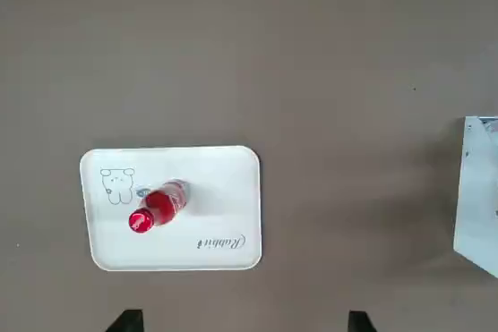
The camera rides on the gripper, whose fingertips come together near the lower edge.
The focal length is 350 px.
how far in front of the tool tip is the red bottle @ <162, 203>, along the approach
32.7 cm
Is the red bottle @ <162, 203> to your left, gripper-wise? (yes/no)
yes
